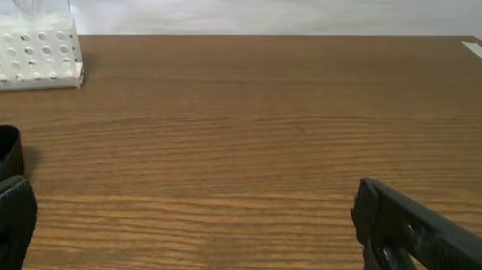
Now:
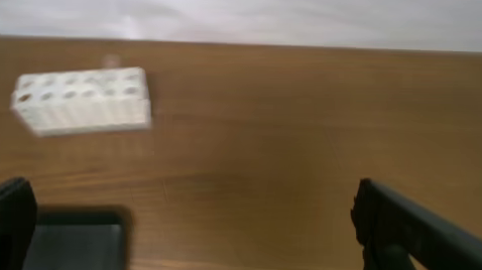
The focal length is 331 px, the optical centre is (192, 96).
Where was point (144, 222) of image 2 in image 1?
[53, 160]
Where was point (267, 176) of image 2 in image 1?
[213, 119]
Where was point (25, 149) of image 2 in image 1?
out of view
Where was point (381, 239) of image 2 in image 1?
on the gripper
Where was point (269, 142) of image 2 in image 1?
[216, 94]
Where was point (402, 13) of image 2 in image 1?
out of view
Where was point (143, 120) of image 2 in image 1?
[74, 74]
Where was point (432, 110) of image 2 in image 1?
[388, 70]
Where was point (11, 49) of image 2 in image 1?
out of view
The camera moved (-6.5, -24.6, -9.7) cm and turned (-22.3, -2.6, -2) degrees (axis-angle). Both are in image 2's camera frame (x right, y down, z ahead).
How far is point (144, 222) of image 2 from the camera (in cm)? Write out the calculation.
Same point in image 1: (53, 160)
Lens distortion: small
Without the rotation = (53, 160) rotated by (22.3, 2.6, 2) degrees = (70, 25)
Parallax in y = 25 - 222 = -197 px
Pixels from centre = 25 - 96 = -71 px
Depth = (focal length * move down - pixels from centre * move ahead) / parallax = (331 * (-24.6) - (-71) * (-9.7)) / (-197) = (-8142.6 - 688.7) / (-197) = -8831.3 / (-197) = 44.8 cm
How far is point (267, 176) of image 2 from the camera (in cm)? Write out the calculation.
Same point in image 1: (213, 119)
Lens distortion: small
Without the rotation = (213, 119) rotated by (22.3, 2.6, 2) degrees = (231, -13)
Parallax in y = -13 - 176 = -189 px
Pixels from centre = -13 - 96 = -109 px
Depth = (focal length * move down - pixels from centre * move ahead) / parallax = (331 * (-24.6) - (-109) * (-9.7)) / (-189) = (-8142.6 - 1057.3) / (-189) = -9199.9 / (-189) = 48.7 cm
